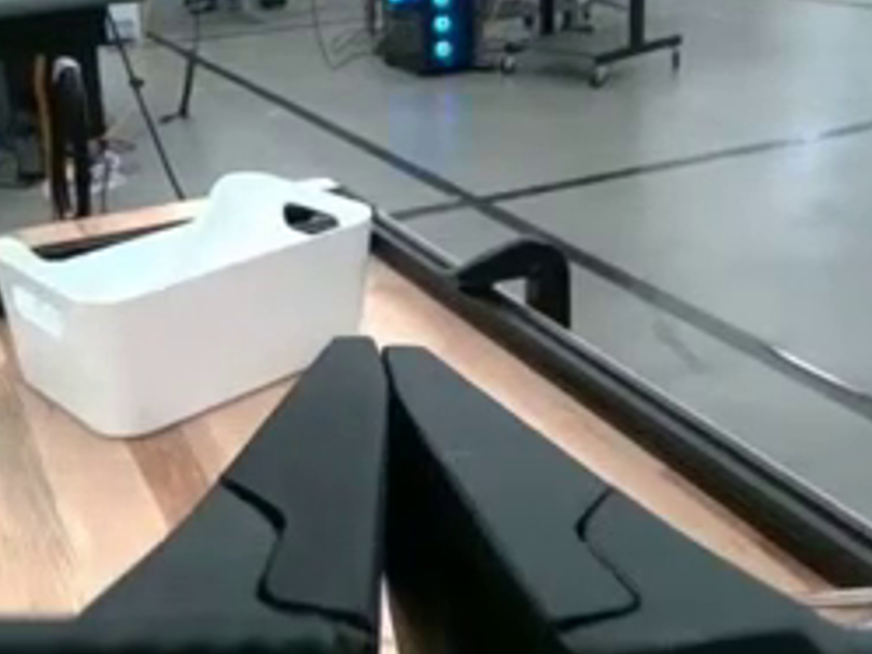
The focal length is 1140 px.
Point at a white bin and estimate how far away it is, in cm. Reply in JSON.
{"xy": [194, 313], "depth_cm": 58.2}
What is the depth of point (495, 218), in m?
3.364
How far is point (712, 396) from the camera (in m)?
2.310
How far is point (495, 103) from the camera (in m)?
4.663
